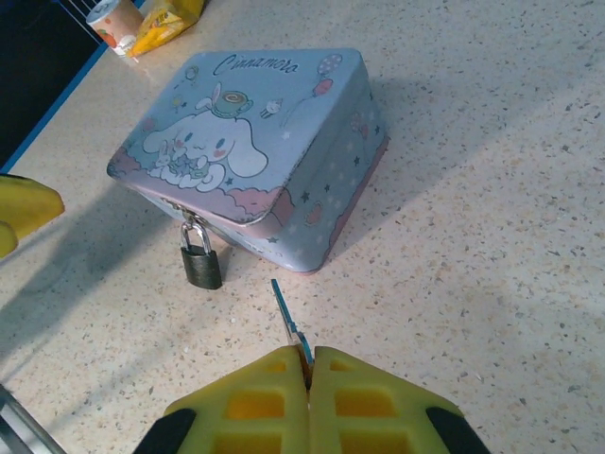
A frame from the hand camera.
Q: The padlock at <200, 260> remains still. In the picture, must the box at <263, 142> travel down or up to get to it?
A. down
B. up
A: A
Q: Does the padlock at <200, 260> span more than 0.05 m in width?
A. Yes
B. No
A: B
Q: Tell me which way the padlock at <200, 260> should move sideways to be centred in the frame.
A. right
B. left
A: A
